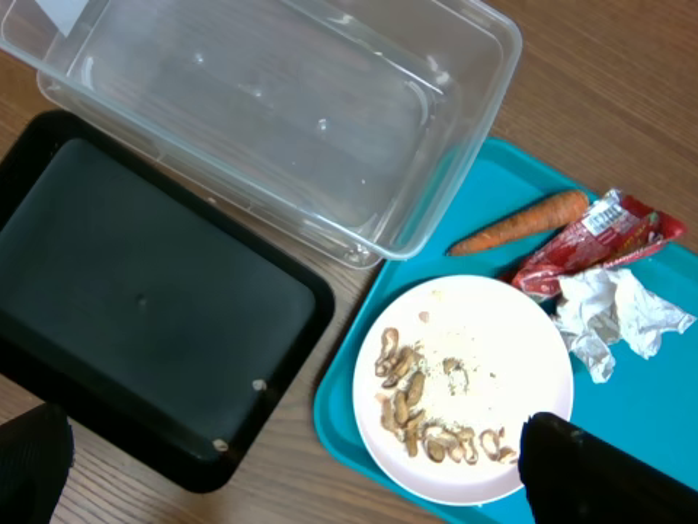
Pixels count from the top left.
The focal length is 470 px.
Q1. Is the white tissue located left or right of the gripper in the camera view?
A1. right

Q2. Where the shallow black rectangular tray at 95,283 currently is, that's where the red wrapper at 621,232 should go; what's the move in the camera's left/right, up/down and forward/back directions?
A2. 0.439m to the left, 0.042m down, 0.018m back

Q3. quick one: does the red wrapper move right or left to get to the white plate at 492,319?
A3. left

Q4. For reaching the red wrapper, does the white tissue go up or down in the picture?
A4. up

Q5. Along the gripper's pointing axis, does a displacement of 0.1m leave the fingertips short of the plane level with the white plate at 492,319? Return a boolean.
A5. true

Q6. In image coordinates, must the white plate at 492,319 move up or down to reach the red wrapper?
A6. up

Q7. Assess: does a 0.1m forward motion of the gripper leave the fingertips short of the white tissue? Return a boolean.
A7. true

